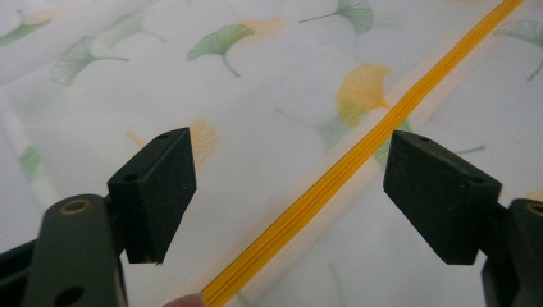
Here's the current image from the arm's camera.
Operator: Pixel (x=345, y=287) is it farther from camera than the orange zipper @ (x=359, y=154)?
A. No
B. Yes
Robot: A.
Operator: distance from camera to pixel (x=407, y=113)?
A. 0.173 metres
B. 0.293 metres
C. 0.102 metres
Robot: A.
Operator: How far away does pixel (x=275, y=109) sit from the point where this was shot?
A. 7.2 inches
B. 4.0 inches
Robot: A.
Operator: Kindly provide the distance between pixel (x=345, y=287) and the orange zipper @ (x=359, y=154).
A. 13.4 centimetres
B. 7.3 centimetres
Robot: B.
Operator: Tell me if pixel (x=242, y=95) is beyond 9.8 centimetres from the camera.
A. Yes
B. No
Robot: A.
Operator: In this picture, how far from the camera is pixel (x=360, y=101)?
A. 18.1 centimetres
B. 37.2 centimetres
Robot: A.
